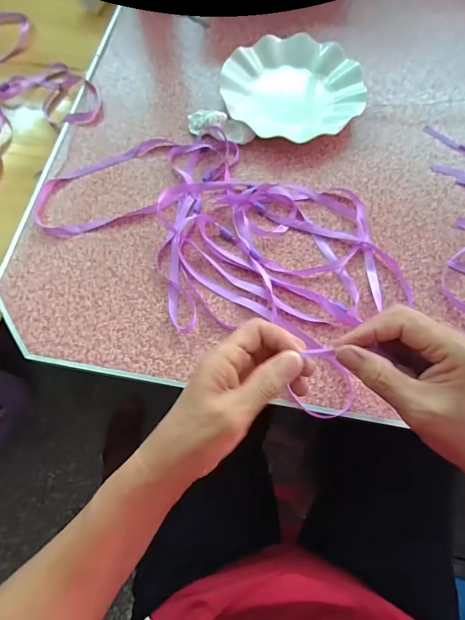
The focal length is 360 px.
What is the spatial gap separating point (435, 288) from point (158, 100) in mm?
431

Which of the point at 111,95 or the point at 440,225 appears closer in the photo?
the point at 440,225

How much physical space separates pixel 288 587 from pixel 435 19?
2.570 ft

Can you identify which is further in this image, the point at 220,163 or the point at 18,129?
the point at 18,129

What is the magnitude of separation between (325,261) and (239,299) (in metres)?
0.106

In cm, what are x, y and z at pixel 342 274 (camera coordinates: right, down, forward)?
(12.1, -3.9, 39.9)

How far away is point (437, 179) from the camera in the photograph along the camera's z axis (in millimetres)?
446

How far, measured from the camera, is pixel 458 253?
405 millimetres

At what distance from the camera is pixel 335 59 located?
49.2cm

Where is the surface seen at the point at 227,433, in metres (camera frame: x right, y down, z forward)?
(-0.003, 0.081, 0.237)

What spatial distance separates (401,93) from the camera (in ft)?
1.638

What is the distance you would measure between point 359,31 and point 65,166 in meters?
0.466

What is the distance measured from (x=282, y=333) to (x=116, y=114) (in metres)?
0.406

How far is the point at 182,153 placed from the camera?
46.0 centimetres

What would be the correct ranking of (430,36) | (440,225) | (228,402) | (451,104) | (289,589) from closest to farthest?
(228,402), (289,589), (440,225), (451,104), (430,36)

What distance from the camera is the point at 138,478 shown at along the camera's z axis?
24.8cm

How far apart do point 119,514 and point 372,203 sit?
0.408m

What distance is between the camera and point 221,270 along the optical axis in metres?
0.399

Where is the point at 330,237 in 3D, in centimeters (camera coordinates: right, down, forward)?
(11.3, -8.3, 41.6)

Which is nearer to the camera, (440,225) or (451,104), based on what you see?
(440,225)

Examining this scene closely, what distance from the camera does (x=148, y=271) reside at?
0.406 m

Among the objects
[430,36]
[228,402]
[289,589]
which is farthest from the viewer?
[430,36]

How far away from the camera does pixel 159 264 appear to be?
40.8cm
